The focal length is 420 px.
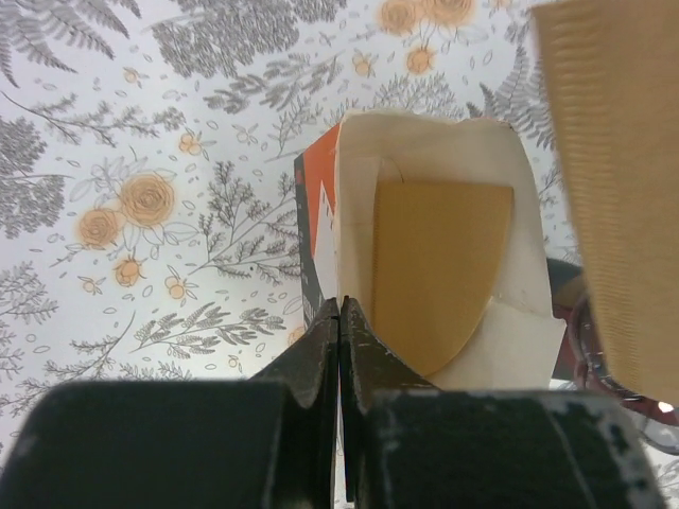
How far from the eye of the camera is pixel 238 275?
31.1 cm

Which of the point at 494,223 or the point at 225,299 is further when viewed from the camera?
the point at 225,299

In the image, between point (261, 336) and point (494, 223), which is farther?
point (261, 336)

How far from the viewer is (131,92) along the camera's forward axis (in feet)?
1.01

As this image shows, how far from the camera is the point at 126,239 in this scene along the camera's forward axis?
0.31 meters

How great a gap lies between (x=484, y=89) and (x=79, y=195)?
319 millimetres

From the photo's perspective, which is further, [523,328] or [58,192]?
[58,192]

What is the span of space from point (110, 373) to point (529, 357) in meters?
0.29

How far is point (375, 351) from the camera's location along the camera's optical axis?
9.7 centimetres

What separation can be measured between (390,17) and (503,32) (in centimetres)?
9.1

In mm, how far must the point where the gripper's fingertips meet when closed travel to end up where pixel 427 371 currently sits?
64

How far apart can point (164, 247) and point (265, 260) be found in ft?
0.25

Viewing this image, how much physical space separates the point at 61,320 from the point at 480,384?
11.57 inches

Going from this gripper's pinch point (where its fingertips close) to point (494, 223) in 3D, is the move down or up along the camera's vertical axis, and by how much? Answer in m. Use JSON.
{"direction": "up", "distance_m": 0.033}

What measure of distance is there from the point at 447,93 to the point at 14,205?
1.100 ft

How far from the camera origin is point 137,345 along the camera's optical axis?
1.002 feet

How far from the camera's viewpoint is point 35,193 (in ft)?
0.99

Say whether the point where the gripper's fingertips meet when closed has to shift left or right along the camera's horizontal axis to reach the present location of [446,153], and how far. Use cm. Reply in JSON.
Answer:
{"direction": "right", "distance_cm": 4.1}

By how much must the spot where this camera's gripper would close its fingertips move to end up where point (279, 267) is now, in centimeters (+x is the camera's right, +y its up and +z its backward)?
(-4.8, 1.1, -16.4)

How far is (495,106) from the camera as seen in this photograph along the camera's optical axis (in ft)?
1.07

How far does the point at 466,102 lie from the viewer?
325 millimetres

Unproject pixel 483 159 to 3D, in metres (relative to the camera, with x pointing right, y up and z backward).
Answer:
(0.053, 0.037, -0.161)

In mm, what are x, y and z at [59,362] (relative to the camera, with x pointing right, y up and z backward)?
(-210, -78, -301)

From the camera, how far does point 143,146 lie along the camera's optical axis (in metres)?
0.31

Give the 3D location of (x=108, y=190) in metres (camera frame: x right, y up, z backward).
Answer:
(-0.176, 0.048, -0.306)
